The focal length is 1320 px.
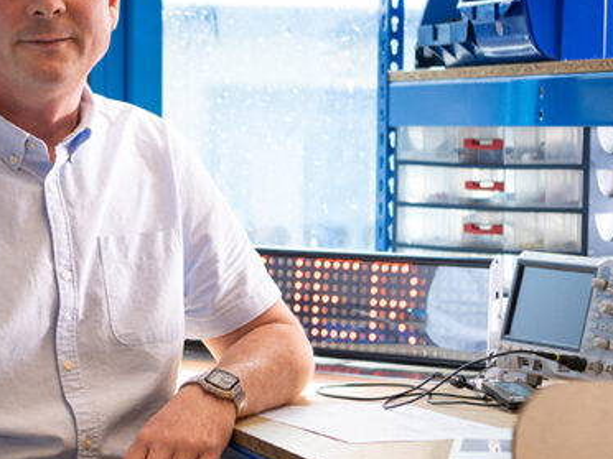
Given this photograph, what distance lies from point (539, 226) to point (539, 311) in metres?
0.70

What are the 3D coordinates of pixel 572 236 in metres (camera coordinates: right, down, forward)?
(0.55, 0.01, 2.80)

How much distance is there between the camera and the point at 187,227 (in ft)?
6.79

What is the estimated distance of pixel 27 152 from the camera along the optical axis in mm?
1875

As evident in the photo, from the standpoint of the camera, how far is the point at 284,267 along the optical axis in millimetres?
2537

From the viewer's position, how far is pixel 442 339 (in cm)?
237

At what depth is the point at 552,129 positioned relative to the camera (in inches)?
111

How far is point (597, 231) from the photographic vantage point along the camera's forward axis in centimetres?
280

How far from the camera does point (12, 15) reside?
74.9 inches

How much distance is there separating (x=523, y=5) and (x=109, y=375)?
1101 millimetres

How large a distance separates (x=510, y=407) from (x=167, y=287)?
551 millimetres

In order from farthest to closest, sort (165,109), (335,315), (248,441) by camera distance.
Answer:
1. (165,109)
2. (335,315)
3. (248,441)

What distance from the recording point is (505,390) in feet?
6.73

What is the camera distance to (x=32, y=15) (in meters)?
1.90

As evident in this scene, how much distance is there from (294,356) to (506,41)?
875mm

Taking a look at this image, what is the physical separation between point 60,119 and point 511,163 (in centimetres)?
117

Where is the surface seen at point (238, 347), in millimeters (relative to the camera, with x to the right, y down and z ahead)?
(-106, 184, 2046)

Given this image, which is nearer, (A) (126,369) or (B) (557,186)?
(A) (126,369)

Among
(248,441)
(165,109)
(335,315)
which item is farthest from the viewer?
(165,109)

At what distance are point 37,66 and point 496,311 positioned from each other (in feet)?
2.99

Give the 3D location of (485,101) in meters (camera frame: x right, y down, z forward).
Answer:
(0.35, -0.26, 2.67)

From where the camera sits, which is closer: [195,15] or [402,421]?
[402,421]
